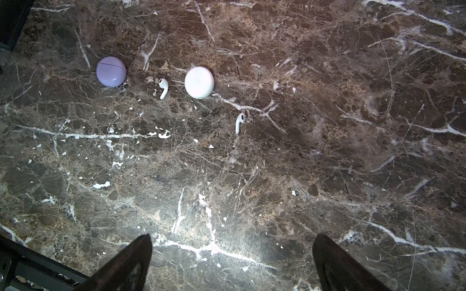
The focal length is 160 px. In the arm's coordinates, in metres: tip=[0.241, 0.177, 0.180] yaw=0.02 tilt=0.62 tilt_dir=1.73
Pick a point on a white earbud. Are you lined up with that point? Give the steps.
White earbud: at (162, 83)
Spot straight below the gripper: (240, 200)
Gap right in the picture: about -0.132 m
Gap up in the picture: about 0.187 m
Picture right, in the arm's axes = (cos(yaw), sin(yaw)) = (cos(0.02), sin(0.02)) = (1.000, 0.020)
Picture up, in the arm's axes = (-sin(yaw), cos(yaw)) = (-0.020, 1.000)
Move = gap right * picture right + gap up * picture up = -0.132 * (1.000, 0.020) + 0.187 * (-0.020, 1.000) = (-0.136, 0.184) m
Goal = tip + move = (0.241, 0.177) + (-0.136, 0.184) = (0.105, 0.361) m
Length of the move = sqrt((-0.136)^2 + 0.184^2) = 0.229 m
Lined up (within 0.02 m)? 0.229 >= 0.02, so no
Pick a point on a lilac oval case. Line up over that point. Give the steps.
Lilac oval case: at (110, 71)
Spot straight below the gripper: (240, 200)
Gap right in the picture: about -0.221 m
Gap up in the picture: about 0.205 m
Picture right, in the arm's axes = (cos(yaw), sin(yaw)) = (cos(0.02), sin(0.02)) = (1.000, 0.020)
Picture up, in the arm's axes = (-sin(yaw), cos(yaw)) = (-0.020, 1.000)
Move = gap right * picture right + gap up * picture up = -0.221 * (1.000, 0.020) + 0.205 * (-0.020, 1.000) = (-0.225, 0.201) m
Goal = tip + move = (0.241, 0.177) + (-0.225, 0.201) = (0.016, 0.378) m
Length of the move = sqrt((-0.225)^2 + 0.201^2) = 0.302 m
Already lined up (within 0.02 m)? 0.302 >= 0.02, so no
